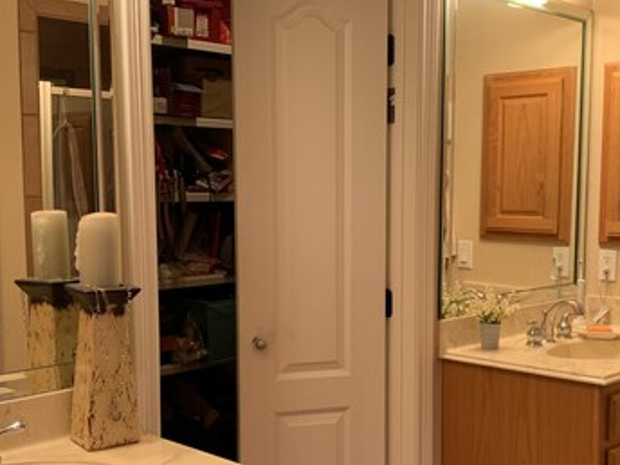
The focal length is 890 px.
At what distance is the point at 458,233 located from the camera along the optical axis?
9.33 ft

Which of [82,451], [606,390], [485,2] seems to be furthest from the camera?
[485,2]

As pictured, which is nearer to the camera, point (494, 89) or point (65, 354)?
point (65, 354)

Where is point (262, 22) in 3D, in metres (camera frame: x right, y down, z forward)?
(-0.14, -0.61, 2.62)

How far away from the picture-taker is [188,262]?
3.19 m

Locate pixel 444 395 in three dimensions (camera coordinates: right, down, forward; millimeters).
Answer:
(424, 515, 2764)

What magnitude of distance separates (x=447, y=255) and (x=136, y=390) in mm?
1215

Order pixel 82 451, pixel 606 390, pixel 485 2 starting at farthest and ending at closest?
1. pixel 485 2
2. pixel 606 390
3. pixel 82 451

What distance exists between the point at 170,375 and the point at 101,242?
4.92ft

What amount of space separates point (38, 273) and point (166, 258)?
4.27 feet

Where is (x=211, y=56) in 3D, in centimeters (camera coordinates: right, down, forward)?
(-35, -62, 322)

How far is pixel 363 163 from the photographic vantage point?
2708mm

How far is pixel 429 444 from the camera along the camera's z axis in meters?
2.73

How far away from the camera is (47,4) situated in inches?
75.0

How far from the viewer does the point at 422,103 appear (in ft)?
8.77

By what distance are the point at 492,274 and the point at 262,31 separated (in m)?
1.11

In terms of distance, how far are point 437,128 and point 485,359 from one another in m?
0.72

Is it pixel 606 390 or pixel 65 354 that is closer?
pixel 65 354

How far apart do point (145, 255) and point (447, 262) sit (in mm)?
1115

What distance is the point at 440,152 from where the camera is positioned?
2.74 m

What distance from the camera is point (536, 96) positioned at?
123 inches

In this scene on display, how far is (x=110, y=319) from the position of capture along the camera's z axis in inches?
71.3

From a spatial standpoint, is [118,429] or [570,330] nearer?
[118,429]
